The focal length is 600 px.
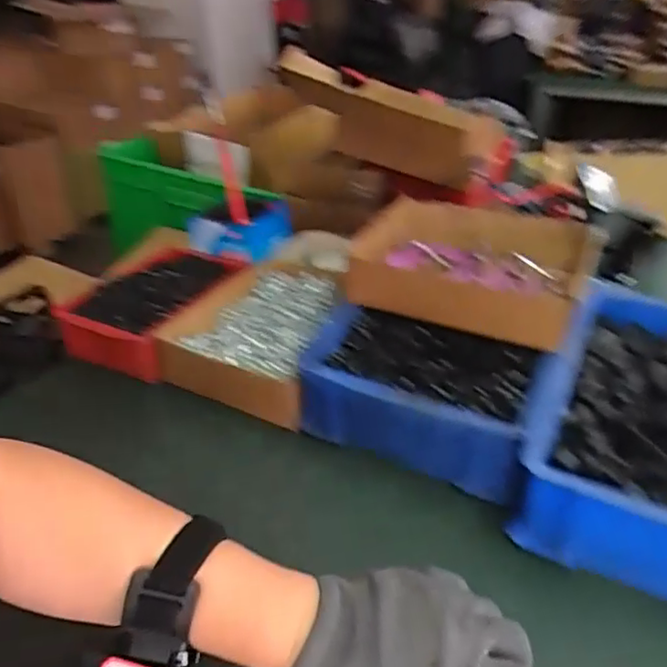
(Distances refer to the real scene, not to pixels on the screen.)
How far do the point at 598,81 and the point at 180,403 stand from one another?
224.3cm

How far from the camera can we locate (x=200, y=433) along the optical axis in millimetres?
564

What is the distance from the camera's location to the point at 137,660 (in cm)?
31.8

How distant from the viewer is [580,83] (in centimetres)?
226.8

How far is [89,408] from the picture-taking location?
0.586m

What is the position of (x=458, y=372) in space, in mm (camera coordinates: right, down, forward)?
(116, 36, 551)

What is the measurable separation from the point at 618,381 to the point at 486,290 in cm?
16.5

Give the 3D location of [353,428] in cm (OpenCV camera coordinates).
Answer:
(1.7, 8.2, 51.4)

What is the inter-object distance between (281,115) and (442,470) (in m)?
0.920

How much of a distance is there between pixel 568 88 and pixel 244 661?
2.480 m

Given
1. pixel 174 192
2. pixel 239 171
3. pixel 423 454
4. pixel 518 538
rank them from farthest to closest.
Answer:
1. pixel 239 171
2. pixel 174 192
3. pixel 423 454
4. pixel 518 538

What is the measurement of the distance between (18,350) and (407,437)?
698mm

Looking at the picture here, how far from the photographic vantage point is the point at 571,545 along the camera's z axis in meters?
0.420

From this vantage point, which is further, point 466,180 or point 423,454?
point 466,180

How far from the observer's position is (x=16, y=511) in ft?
0.993

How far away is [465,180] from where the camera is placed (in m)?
0.806

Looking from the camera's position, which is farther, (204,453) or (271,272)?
(271,272)

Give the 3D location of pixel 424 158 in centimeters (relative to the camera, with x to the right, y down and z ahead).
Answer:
(11.8, -22.8, 77.4)

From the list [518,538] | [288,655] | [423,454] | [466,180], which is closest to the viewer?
[288,655]

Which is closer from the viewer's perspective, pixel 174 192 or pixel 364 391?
pixel 364 391

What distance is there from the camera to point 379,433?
50.4 cm

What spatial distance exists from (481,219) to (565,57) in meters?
2.072

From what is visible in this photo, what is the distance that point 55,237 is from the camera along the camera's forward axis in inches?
101.28
